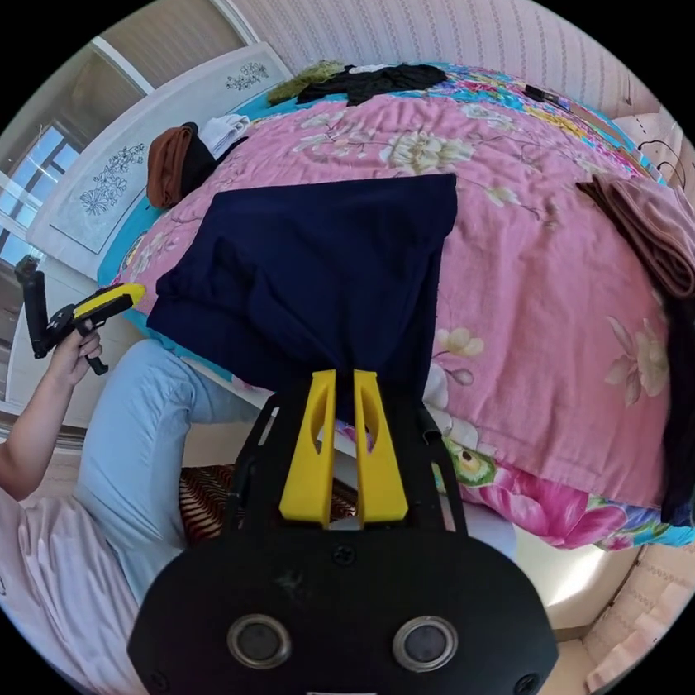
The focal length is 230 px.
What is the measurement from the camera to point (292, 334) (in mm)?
211

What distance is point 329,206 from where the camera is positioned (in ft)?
0.838

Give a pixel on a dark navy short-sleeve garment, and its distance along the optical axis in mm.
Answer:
[319, 257], 228 mm

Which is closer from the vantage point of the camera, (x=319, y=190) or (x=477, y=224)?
(x=477, y=224)

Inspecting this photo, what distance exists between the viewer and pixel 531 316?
0.549 ft

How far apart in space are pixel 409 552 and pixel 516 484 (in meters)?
0.180

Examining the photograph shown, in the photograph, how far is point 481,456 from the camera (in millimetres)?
163

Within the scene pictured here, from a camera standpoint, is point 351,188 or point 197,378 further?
point 197,378

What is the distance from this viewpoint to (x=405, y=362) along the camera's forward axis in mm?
184

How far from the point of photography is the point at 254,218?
28.6 cm

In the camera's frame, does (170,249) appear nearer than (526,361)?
No

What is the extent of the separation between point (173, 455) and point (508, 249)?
0.522 m

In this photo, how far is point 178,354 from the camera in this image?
369 millimetres

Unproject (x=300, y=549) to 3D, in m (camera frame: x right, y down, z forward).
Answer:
(-0.011, 0.046, 0.040)

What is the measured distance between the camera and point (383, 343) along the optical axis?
0.602 feet

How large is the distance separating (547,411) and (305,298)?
0.776 feet

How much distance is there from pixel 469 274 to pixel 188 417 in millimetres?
501

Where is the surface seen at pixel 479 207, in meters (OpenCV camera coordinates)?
(0.149, -0.163, 0.213)
